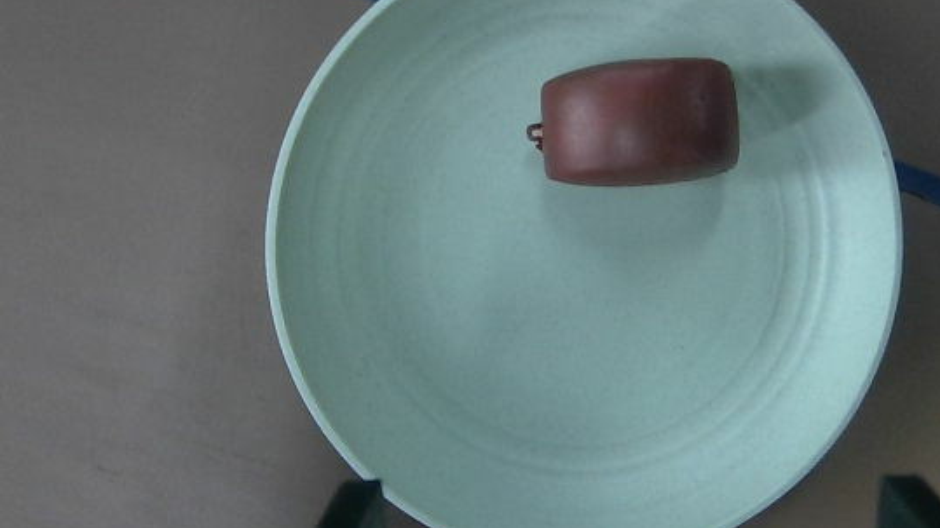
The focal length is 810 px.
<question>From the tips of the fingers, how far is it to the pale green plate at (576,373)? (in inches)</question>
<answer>4.4 in.</answer>
